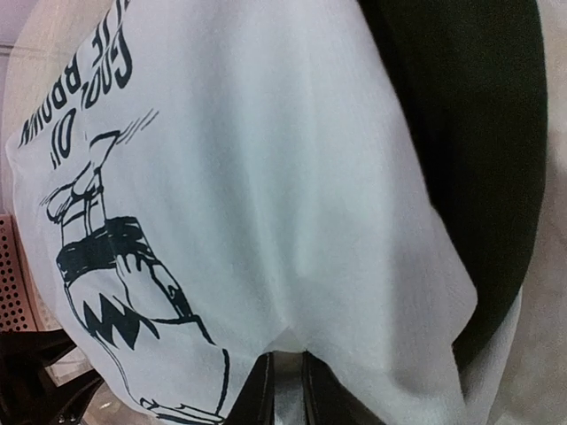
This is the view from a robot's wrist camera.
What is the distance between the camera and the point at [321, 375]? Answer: It's 7.6 cm away.
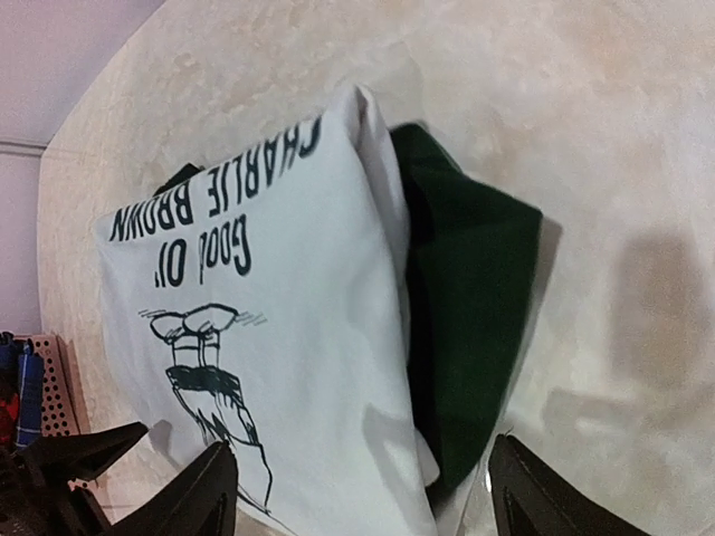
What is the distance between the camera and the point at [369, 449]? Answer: It's 13.9 cm away.
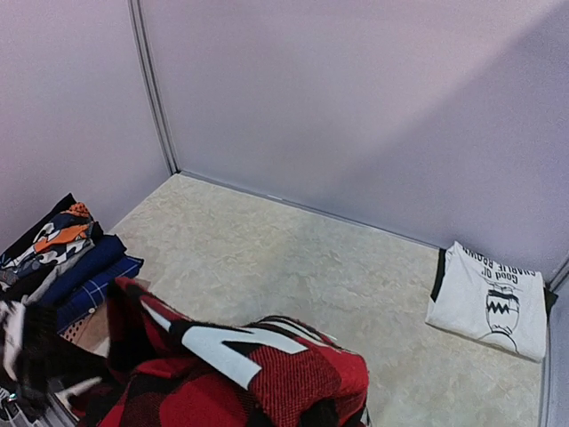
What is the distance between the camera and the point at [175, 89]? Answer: It's 77.1 cm away.
